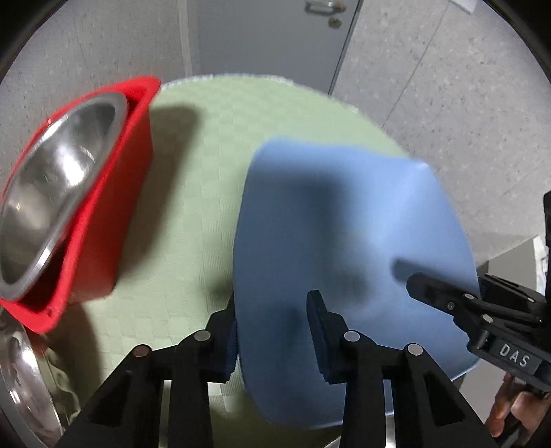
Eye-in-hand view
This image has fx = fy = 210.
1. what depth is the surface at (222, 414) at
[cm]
~12.6 centimeters
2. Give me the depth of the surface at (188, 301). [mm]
~164 millimeters
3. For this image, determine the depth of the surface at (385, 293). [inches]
~6.9 inches
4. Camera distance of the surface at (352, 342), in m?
~0.068 meters
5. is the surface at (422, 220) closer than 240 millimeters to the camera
yes
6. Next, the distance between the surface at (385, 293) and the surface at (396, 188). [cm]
~10.4 centimeters
